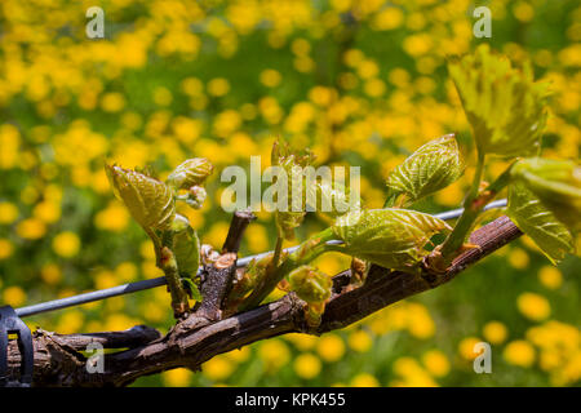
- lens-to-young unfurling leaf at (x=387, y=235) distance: 302 mm
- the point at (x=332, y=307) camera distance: 328 mm
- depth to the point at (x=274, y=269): 327 mm
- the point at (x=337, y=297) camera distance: 329 mm
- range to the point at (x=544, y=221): 304 mm
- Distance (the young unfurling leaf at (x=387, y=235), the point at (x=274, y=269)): 48 mm
